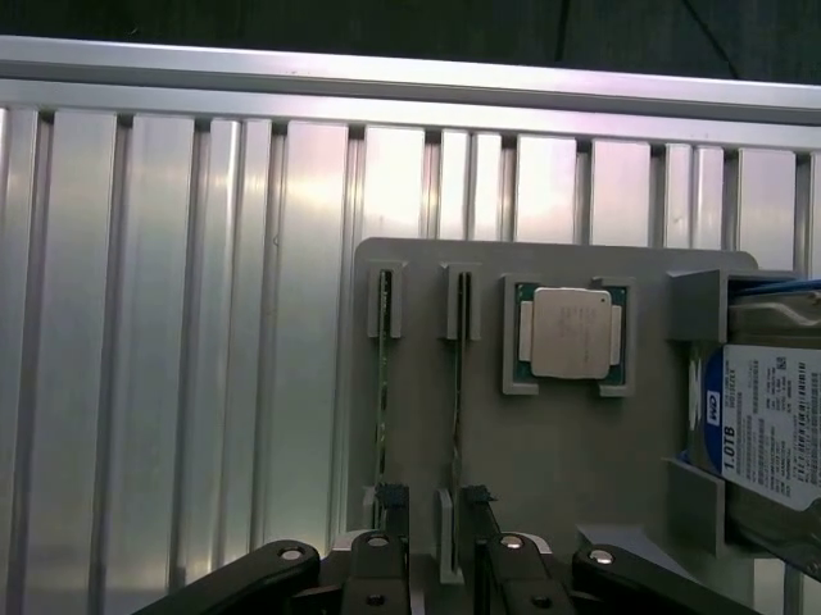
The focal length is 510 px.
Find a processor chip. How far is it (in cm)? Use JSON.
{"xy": [571, 345], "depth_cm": 24.0}
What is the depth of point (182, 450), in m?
0.254
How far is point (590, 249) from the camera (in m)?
0.257
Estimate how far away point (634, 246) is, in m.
0.263
